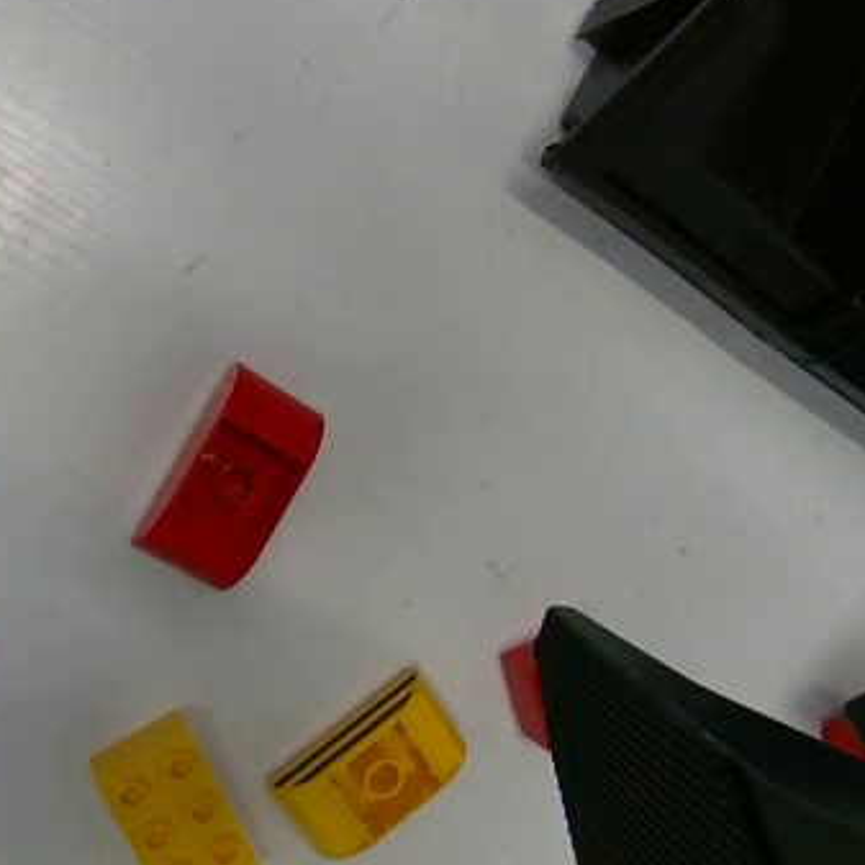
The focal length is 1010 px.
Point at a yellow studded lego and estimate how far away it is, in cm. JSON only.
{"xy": [155, 776], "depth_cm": 29.8}
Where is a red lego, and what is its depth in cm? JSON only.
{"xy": [219, 509], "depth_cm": 29.0}
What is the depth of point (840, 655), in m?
0.394
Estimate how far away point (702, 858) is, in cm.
9.0
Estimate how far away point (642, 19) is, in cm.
29.1
